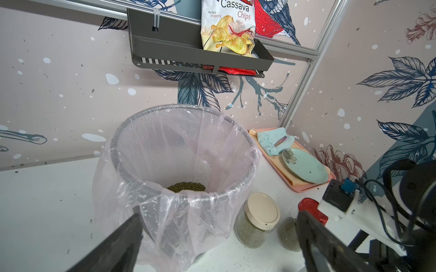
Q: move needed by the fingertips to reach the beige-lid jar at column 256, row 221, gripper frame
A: Right by 0.087 meters / down by 0.230 meters / forward by 0.158 meters
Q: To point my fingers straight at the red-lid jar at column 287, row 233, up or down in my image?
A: Down
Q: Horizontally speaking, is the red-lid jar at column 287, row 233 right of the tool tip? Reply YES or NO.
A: YES
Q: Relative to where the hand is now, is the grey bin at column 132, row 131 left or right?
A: Left
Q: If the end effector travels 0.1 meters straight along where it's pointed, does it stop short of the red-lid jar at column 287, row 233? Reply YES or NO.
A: YES
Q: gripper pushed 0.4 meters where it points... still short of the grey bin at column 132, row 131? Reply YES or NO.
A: NO
